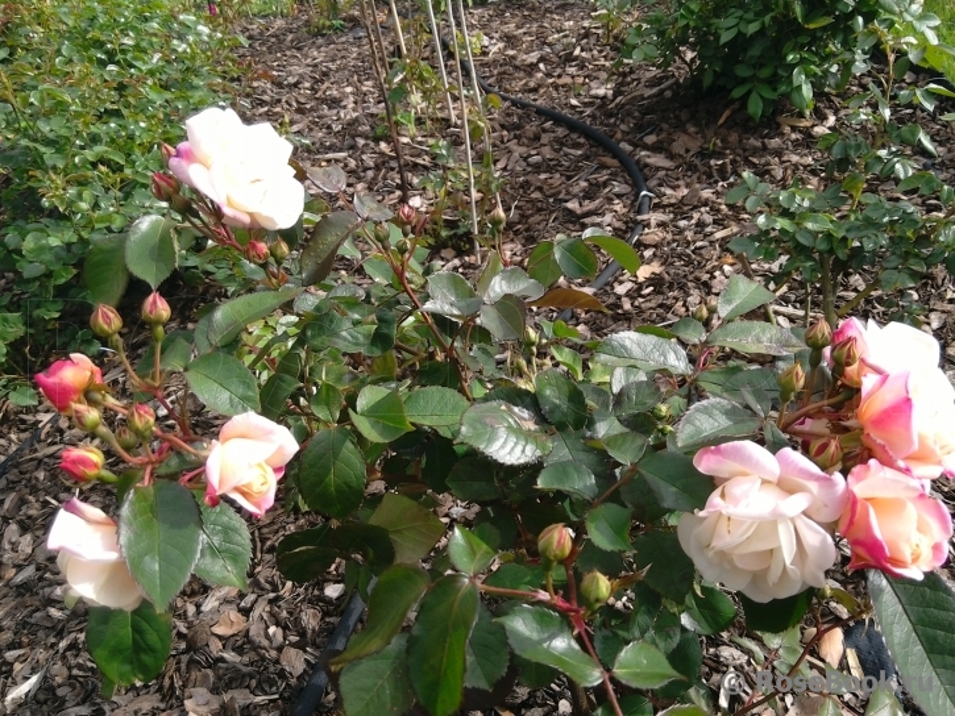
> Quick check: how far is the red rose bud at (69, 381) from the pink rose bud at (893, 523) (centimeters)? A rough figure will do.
37 cm
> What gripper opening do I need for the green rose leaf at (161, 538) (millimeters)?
35 mm
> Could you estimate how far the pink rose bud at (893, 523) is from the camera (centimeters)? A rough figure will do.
43 cm
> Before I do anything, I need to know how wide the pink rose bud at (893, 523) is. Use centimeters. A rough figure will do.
5 cm
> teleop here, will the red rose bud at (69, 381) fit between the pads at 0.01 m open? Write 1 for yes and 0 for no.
0
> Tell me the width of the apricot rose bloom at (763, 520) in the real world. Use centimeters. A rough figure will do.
7 cm
